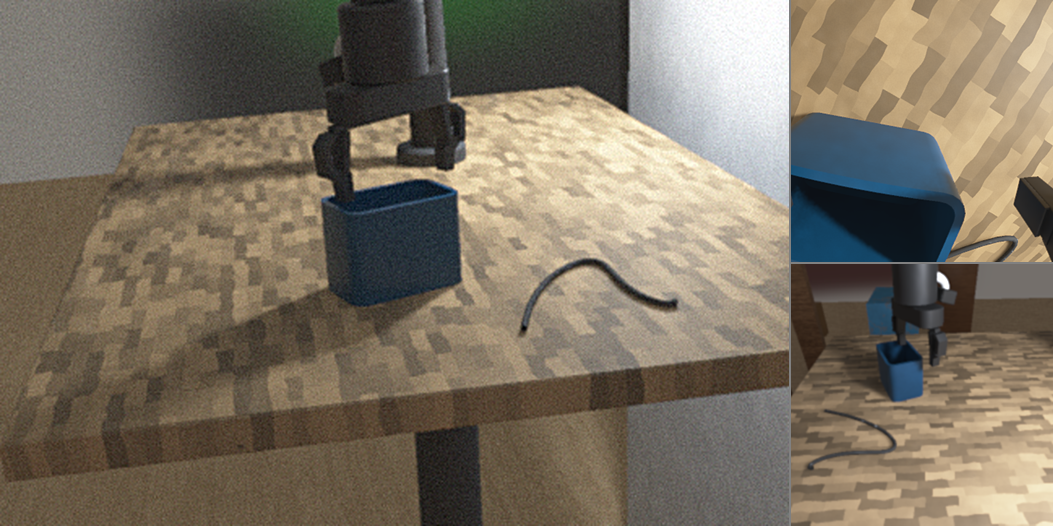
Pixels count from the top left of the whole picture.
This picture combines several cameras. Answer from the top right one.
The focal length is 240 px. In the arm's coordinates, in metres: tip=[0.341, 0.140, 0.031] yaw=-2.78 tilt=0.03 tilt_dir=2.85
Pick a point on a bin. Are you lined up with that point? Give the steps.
Bin: at (856, 213)
Going straight down, the gripper lands at: (900, 135)
Gap right in the picture ≈ -0.035 m
Gap up in the picture ≈ -0.055 m
Picture right, in the arm's axes = (cos(yaw), sin(yaw)) = (cos(-2.78), sin(-2.78)) = (-0.935, -0.354)
Picture up, in the arm's axes = (-sin(yaw), cos(yaw)) = (0.354, -0.935)
Move = gap right × picture right + gap up × picture up = -0.035 × (-0.935, -0.354) + (-0.055) × (0.354, -0.935) = (0.013, 0.064) m
Target = tip + move = (0.341, 0.140) + (0.013, 0.064) = (0.354, 0.204) m
Distance to move = √(0.013² + 0.064²) = 0.065 m
Lined up (within 0.02 m)? 0.065 ≥ 0.02, so no
